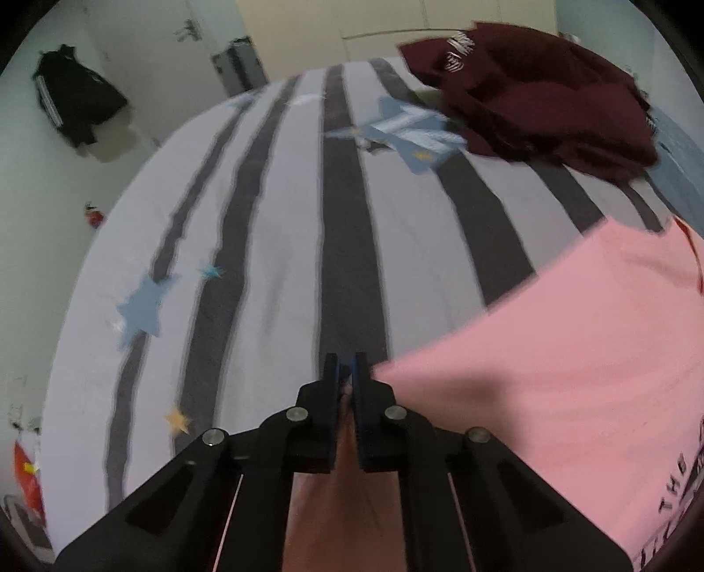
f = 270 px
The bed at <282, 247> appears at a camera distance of 20 centimetres.
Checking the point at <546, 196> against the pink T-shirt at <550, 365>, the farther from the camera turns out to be the point at <546, 196>.
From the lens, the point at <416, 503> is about 5 centimetres away.
